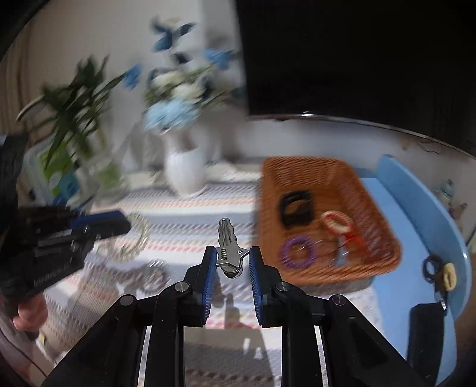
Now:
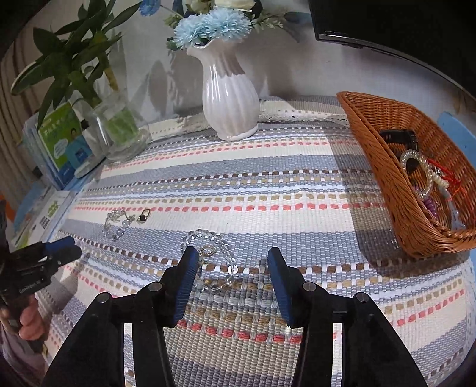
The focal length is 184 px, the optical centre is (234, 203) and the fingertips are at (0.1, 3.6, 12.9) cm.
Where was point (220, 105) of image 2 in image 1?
[177, 173]
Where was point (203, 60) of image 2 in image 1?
[164, 140]
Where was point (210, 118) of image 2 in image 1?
[170, 181]
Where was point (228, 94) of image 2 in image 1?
[183, 165]
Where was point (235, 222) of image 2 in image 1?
[181, 257]
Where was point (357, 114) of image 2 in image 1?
[274, 177]
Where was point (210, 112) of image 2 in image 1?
[170, 178]
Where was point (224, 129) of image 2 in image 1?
[180, 190]
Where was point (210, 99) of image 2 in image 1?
[170, 168]
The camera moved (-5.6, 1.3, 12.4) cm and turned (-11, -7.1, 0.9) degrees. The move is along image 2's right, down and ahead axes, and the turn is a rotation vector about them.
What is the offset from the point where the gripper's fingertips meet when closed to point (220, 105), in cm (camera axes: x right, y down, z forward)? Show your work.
Match in image 1: (177, 173)
Lens distortion: too large to triangulate
Depth: about 24.7 cm
Right of the camera: about -2.1 cm
Down from the camera: about -14.6 cm
Offset = (right, down, depth) - fingertips = (-2.1, -14.6, 24.7) - (0.1, 3.6, 12.9) = (-2.2, -18.2, 11.8) cm
Between the fingers? no
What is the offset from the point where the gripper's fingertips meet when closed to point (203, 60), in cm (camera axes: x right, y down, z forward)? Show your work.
Match in image 1: (164, 140)
Lens distortion: too large to triangulate
Depth: about 21.0 cm
Right of the camera: about -4.7 cm
Down from the camera: about -21.3 cm
Offset = (right, down, depth) - fingertips = (-4.7, -21.3, 21.0) - (0.1, 3.6, 12.9) = (-4.8, -24.9, 8.1) cm
Between the fingers? no
